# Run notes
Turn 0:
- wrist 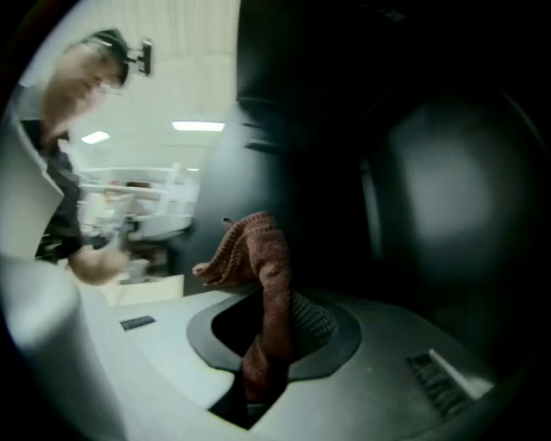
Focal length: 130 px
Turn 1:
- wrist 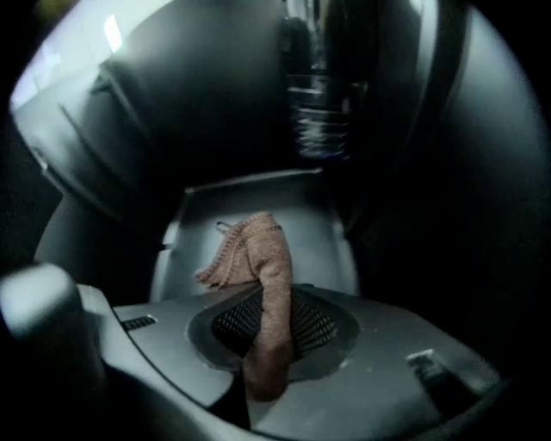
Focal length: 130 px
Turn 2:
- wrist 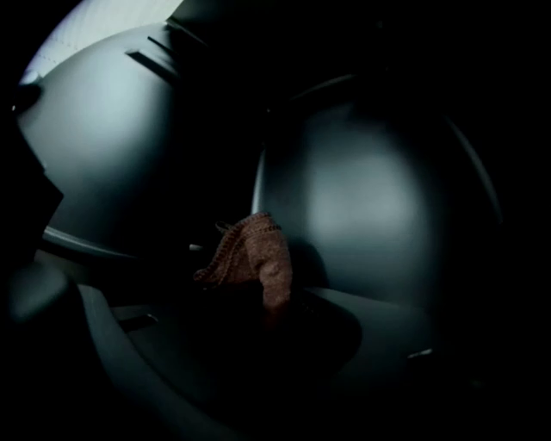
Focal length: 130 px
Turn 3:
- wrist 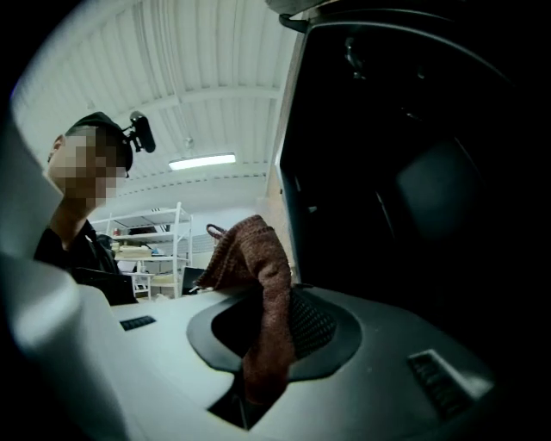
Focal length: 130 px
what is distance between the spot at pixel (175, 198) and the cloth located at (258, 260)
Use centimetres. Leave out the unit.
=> 360
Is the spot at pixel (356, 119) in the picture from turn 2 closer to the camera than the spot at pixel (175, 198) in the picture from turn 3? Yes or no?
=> yes
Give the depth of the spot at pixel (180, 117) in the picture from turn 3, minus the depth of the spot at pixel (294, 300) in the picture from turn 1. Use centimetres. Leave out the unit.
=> 128
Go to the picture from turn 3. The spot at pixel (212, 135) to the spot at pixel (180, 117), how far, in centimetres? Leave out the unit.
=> 59
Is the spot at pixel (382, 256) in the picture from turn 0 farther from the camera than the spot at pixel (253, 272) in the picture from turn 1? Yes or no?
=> yes
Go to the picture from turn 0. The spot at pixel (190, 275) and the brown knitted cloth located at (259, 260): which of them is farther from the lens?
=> spot at pixel (190, 275)
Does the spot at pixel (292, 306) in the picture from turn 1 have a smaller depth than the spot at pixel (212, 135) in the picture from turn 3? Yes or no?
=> yes
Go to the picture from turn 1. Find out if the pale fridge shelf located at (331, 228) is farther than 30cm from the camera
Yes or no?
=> no
